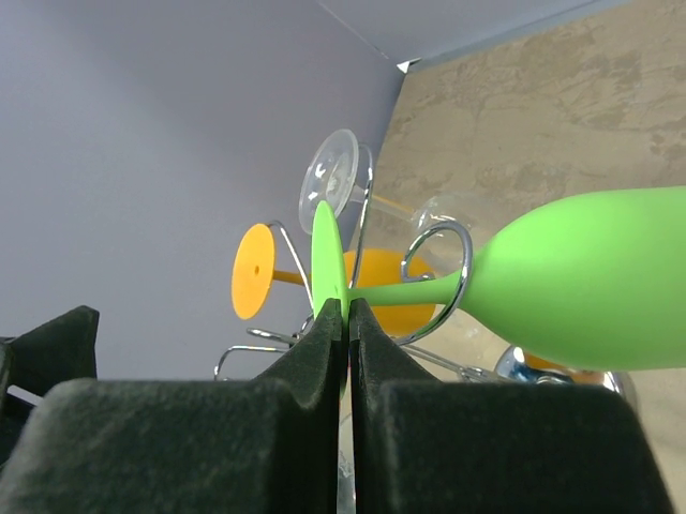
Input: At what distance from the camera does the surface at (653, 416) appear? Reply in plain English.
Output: The range from the camera to the surface at (653, 416) is 38.0 cm.
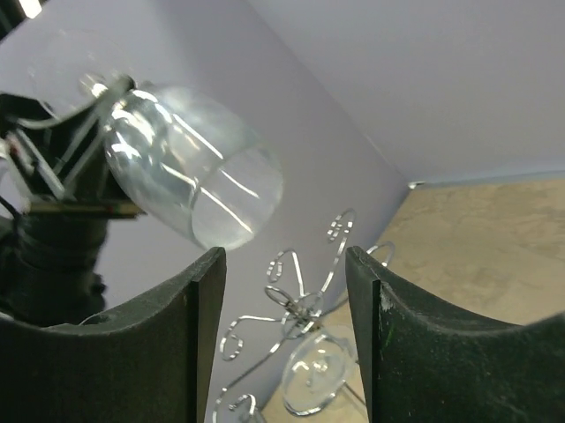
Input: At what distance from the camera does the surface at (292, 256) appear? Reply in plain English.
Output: The range from the camera to the surface at (292, 256) is 89.2 cm.
